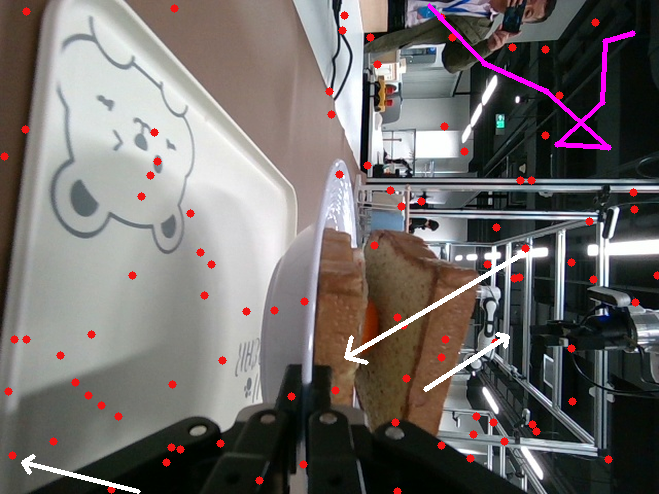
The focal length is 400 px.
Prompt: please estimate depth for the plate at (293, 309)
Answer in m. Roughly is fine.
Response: 0.16

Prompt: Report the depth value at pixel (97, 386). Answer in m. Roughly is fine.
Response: 0.19

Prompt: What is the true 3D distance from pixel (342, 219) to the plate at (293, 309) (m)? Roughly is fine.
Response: 0.13

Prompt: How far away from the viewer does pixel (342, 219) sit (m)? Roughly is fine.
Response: 0.28

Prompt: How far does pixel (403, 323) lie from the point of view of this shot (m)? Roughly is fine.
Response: 0.19

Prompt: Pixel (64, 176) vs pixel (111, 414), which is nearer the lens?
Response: pixel (64, 176)

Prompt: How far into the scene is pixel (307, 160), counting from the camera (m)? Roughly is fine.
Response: 0.63

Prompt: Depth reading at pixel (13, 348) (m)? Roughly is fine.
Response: 0.15

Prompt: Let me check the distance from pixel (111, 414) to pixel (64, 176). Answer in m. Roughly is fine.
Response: 0.12

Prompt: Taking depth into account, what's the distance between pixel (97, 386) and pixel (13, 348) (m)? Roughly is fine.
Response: 0.05

